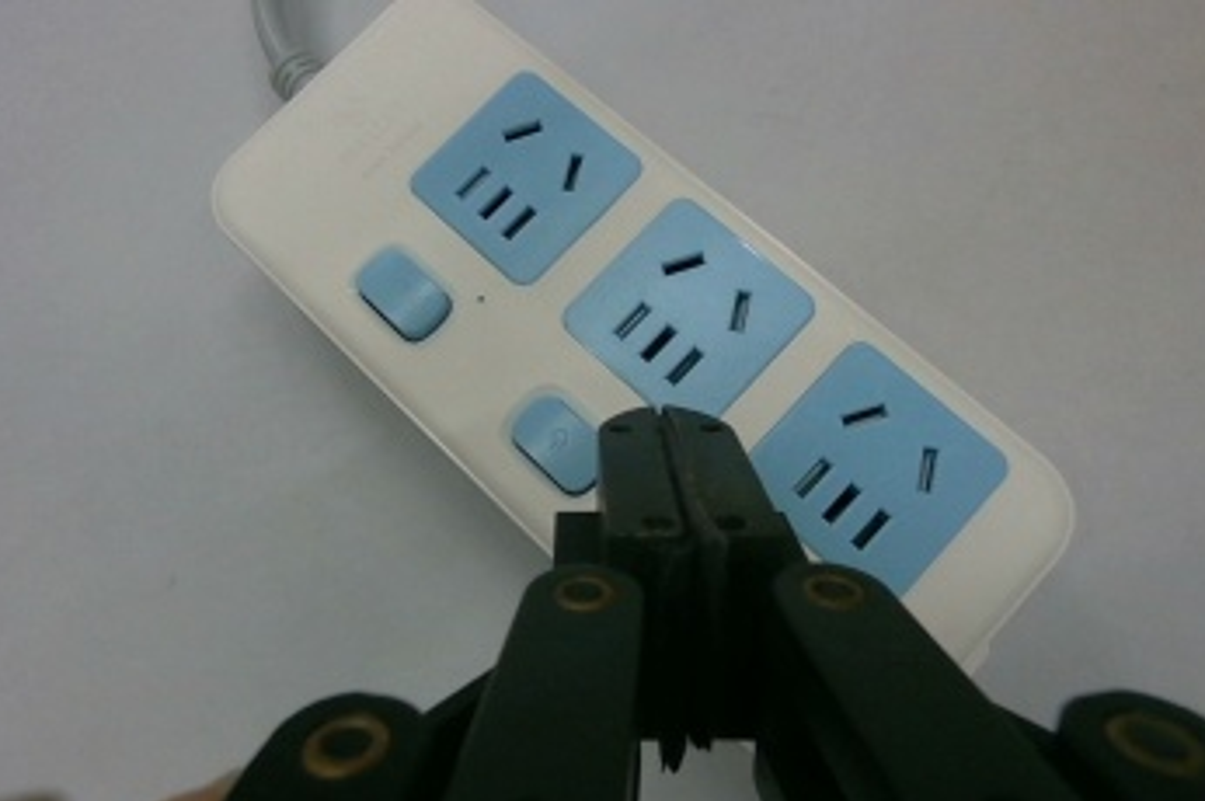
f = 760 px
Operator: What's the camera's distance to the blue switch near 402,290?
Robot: 5.6in
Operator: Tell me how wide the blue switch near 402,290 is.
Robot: 0.5in
